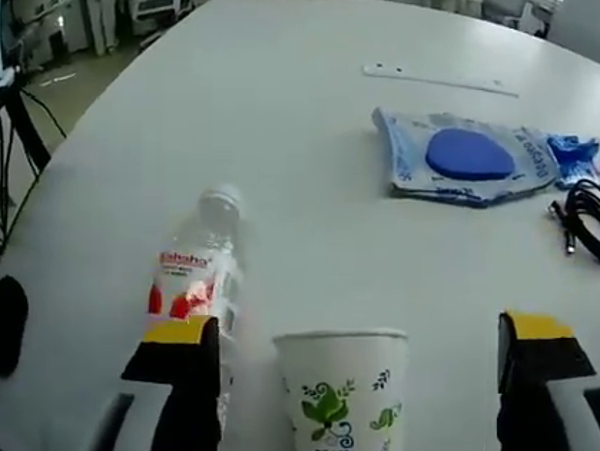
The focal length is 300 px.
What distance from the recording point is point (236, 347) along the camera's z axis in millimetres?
195

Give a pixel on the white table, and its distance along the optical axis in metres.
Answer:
(292, 118), 0.341 metres

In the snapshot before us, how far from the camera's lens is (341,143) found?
12.26 inches

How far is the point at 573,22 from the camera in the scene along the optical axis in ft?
4.577

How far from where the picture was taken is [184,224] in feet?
0.652

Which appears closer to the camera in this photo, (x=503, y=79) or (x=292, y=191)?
(x=292, y=191)

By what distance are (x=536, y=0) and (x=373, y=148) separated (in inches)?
130.22

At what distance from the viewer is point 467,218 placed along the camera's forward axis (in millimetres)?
249

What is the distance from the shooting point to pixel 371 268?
0.227 m

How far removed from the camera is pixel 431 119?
0.316 m

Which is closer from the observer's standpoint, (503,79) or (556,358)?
(556,358)

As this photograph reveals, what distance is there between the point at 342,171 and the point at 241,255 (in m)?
0.128

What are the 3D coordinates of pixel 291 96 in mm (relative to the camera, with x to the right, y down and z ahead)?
(-15, -166, 370)

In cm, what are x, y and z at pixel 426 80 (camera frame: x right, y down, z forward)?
(19.3, -22.6, 40.5)

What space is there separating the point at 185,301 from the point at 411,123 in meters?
0.288

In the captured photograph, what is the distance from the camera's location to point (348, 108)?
1.157ft

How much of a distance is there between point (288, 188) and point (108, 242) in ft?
0.602

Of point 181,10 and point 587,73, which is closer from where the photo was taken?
point 587,73
